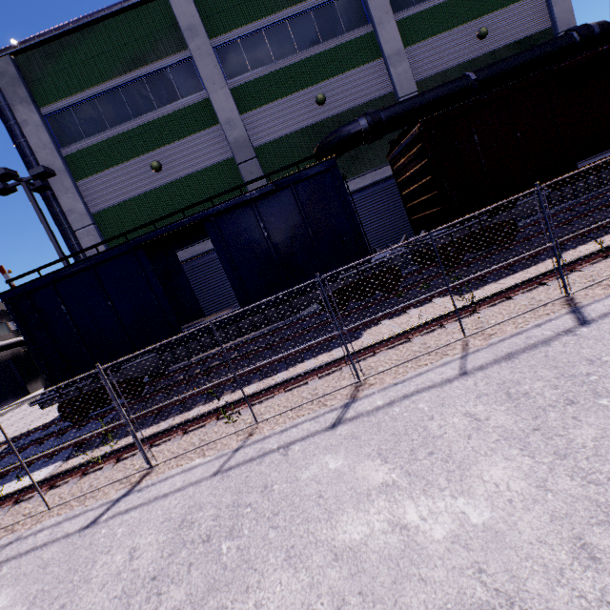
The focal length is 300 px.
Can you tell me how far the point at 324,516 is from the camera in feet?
11.1

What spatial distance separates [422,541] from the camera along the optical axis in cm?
285

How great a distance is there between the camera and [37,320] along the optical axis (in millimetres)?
9500

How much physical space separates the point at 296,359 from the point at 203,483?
4.07 meters

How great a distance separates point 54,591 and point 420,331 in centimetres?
689

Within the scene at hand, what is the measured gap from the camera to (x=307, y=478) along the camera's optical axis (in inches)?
154

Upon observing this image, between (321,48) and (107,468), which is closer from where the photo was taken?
(107,468)

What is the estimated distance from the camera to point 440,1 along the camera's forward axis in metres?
13.8

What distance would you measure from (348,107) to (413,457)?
1518 cm

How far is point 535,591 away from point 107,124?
18559mm

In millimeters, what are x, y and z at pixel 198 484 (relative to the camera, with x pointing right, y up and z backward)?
(-1621, -2741, -4652)

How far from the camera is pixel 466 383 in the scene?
4.54 m

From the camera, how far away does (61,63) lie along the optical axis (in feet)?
43.1

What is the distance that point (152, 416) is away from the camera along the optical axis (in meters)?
8.34

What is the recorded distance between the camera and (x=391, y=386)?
517 centimetres

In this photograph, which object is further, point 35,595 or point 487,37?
point 487,37

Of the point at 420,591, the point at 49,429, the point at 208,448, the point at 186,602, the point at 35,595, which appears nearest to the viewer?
the point at 420,591

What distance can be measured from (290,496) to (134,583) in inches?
77.7

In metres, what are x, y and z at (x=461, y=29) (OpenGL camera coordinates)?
(7.19, 12.66, -13.99)

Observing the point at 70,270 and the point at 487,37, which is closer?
the point at 70,270

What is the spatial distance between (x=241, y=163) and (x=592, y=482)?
48.7ft

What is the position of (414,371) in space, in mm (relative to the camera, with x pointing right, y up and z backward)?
(1916, -1163, -5355)

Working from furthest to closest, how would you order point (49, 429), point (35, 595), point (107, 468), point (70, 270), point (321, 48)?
1. point (321, 48)
2. point (49, 429)
3. point (70, 270)
4. point (107, 468)
5. point (35, 595)
